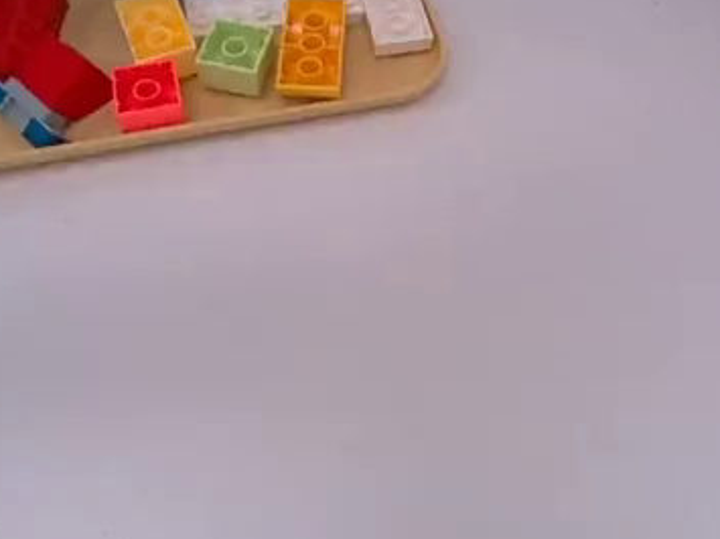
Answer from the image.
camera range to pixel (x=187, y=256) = 37 cm
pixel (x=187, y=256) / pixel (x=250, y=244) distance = 3 cm
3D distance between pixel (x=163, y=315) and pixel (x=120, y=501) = 8 cm
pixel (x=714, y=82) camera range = 43 cm
